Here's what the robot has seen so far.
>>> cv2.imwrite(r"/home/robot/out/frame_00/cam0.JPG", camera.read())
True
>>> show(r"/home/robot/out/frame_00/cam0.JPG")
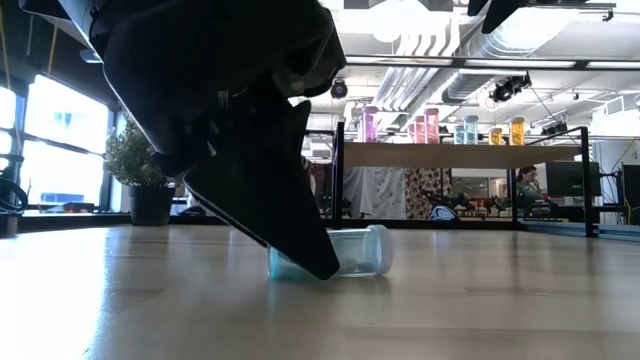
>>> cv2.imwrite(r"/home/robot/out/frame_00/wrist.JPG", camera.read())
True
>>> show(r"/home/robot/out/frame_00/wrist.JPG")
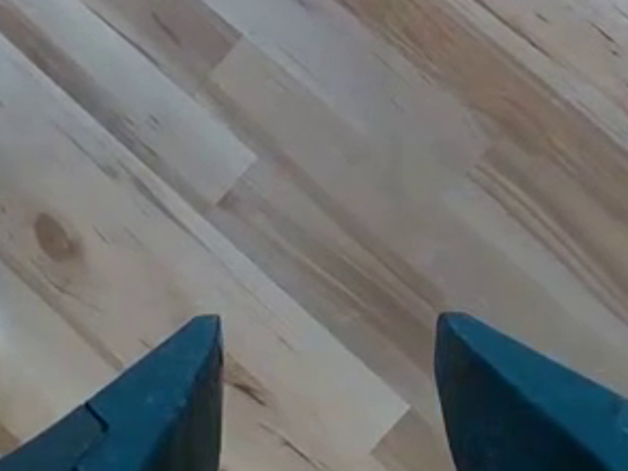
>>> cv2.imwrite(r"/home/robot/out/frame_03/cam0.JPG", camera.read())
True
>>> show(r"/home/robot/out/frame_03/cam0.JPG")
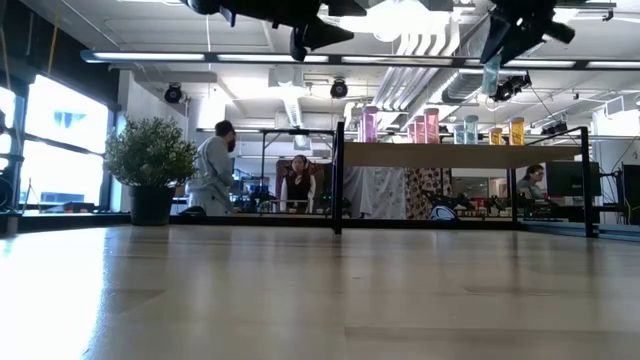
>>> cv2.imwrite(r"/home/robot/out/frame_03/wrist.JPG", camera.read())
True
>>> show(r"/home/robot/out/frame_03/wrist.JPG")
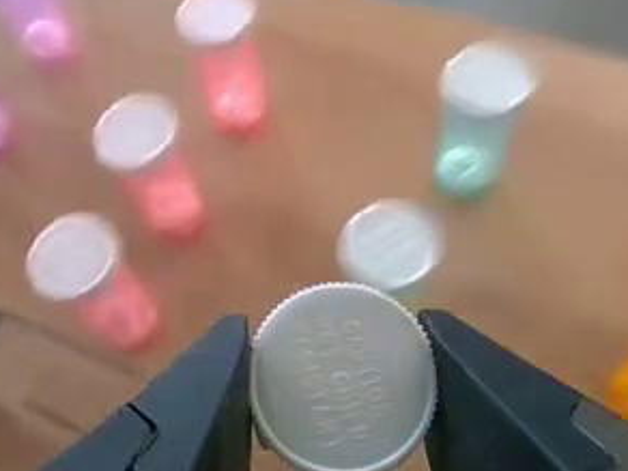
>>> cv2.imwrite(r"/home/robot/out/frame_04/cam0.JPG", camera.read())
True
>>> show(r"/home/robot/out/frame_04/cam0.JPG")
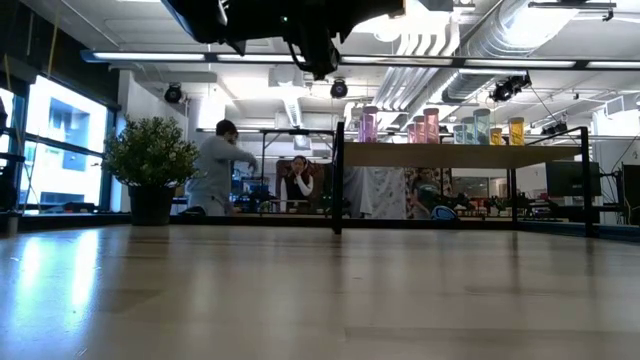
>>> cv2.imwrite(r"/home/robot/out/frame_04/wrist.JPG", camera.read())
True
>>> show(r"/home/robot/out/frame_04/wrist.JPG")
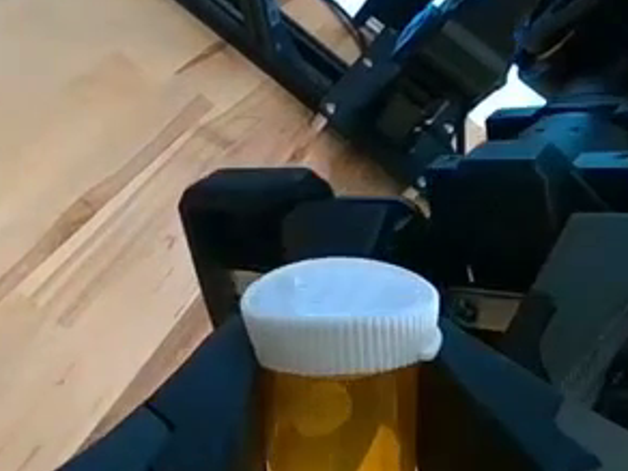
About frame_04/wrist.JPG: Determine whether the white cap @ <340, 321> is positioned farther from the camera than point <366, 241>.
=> No
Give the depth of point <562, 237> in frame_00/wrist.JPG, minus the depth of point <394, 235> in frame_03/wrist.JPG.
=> 0.157 m
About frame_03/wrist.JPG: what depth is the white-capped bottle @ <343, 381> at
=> 0.095 m
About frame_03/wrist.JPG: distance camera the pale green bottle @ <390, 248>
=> 0.198 m
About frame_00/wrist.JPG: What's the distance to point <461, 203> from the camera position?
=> 0.360 m
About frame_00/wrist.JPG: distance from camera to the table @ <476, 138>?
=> 0.360 m
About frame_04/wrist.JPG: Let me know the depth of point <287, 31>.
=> 0.661 m
